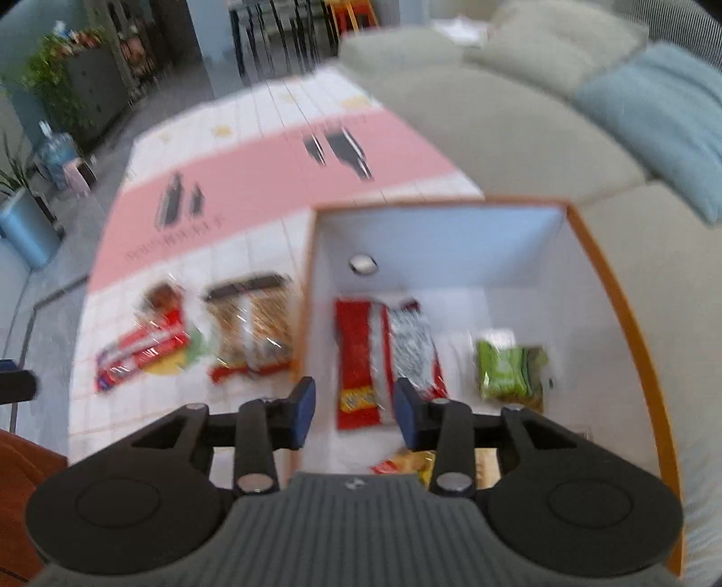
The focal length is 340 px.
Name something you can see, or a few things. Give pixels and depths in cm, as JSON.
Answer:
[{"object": "open orange box", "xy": [628, 318], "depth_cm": 17.0}, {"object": "red packet", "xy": [361, 356], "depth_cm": 26.5}]

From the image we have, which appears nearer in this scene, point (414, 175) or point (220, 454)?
point (220, 454)

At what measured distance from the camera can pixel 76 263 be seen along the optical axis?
1103mm

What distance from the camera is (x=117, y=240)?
1.492ft

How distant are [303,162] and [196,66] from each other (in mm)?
4711

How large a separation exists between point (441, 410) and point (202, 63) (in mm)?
5266

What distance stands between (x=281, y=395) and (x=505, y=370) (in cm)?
18.7

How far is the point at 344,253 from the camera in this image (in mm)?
282

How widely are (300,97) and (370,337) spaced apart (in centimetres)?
69.8

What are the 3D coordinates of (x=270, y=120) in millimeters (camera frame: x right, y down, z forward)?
(-185, -392, 631)

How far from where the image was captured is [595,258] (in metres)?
0.205

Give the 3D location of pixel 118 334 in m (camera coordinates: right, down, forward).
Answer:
(-0.294, 0.038, 0.340)

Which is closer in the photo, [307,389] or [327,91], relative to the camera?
[307,389]

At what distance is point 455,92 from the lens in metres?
0.646

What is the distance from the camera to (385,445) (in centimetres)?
24.9

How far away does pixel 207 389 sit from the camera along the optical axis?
290 mm

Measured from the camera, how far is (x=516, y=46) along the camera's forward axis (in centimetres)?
65.0
